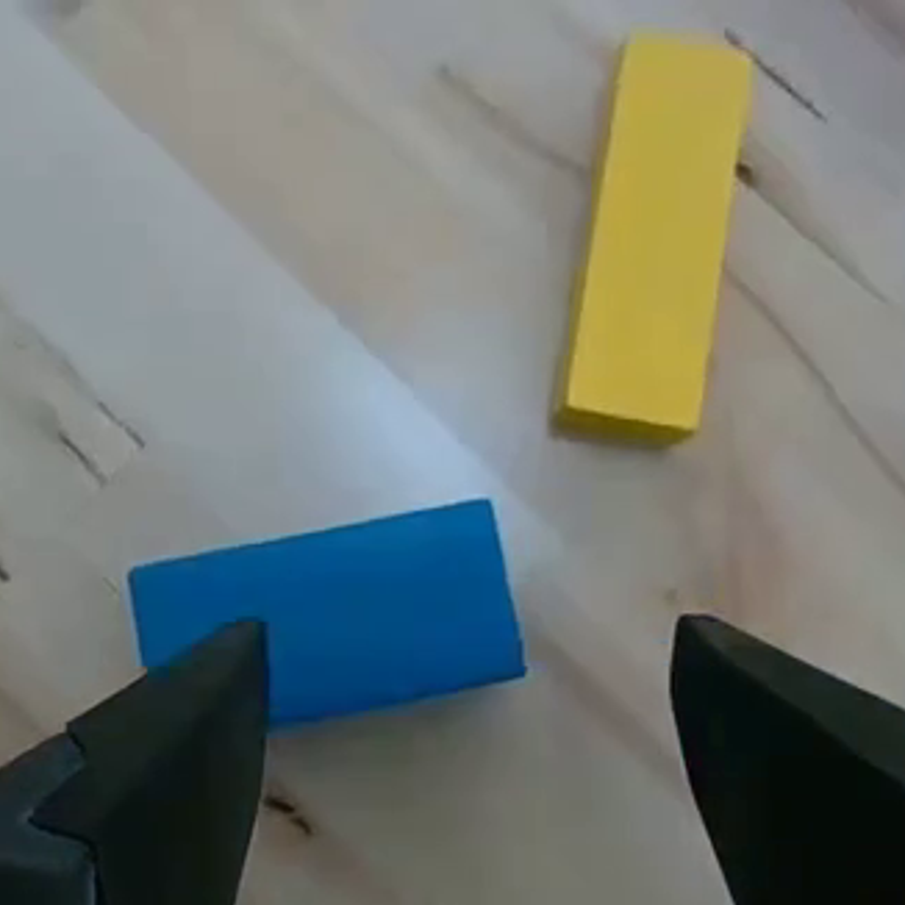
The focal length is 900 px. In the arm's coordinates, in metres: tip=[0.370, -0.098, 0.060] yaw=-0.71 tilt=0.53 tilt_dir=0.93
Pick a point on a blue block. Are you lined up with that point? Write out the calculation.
Blue block: pixel (378, 595)
Spot straight below the gripper: (457, 656)
Offset right in the image ≈ -0.012 m
Offset up in the image ≈ 0.009 m
Image right, in the arm's axes = (cos(yaw), sin(yaw)) = (cos(-0.71), sin(-0.71)) = (0.758, -0.652)
Image up, in the arm's axes = (-sin(yaw), cos(yaw)) = (0.652, 0.758)
Move = offset right × image right + offset up × image up = -0.012 × (0.758, -0.652) + 0.009 × (0.652, 0.758) = (-0.003, 0.015) m
Goal = tip + move = (0.370, -0.098) + (-0.003, 0.015) = (0.367, -0.083) m
Length of the move = √((-0.003)² + 0.015²) = 0.015 m
Lined up (within 0.02 m)? 0.015 < 0.02, so yes
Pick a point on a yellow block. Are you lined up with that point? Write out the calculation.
Yellow block: pixel (650, 281)
Spot straight below the gripper: (457, 656)
Offset right in the image ≈ 0.037 m
Offset up in the image ≈ 0.067 m
Image right, in the arm's axes = (cos(yaw), sin(yaw)) = (cos(-0.71), sin(-0.71)) = (0.758, -0.652)
Image up, in the arm's axes = (-sin(yaw), cos(yaw)) = (0.652, 0.758)
Move = offset right × image right + offset up × image up = 0.037 × (0.758, -0.652) + 0.067 × (0.652, 0.758) = (0.072, 0.027) m
Goal = tip + move = (0.370, -0.098) + (0.072, 0.027) = (0.442, -0.071) m
Length of the move = √(0.072² + 0.027²) = 0.077 m
Lined up (within 0.02 m)? 0.077 ≥ 0.02, so no
